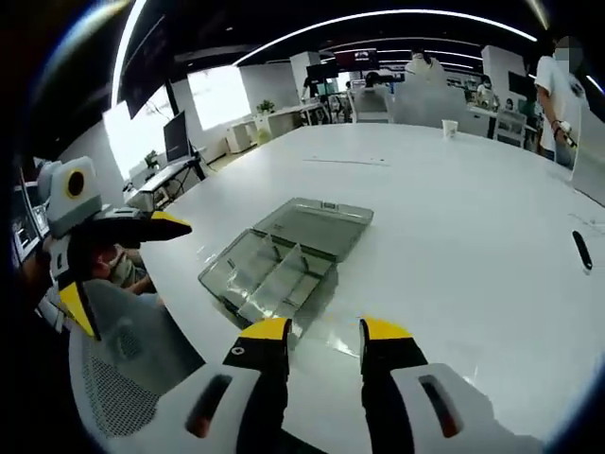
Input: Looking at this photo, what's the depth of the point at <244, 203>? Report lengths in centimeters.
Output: Approx. 48.9 centimeters.
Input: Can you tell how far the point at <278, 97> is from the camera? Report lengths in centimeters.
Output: Approx. 504.1 centimeters.
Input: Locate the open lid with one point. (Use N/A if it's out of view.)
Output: <316, 227>
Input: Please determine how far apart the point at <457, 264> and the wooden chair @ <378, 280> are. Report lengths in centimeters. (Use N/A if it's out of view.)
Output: N/A
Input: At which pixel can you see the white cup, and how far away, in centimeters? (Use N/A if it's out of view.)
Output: <449, 129>, 61.4 centimeters
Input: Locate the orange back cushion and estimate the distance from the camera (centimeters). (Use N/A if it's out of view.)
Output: N/A
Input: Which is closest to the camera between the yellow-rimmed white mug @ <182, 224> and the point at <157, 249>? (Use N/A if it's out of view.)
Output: N/A
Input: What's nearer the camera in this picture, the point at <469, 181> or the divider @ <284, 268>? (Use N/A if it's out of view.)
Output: The divider @ <284, 268>.
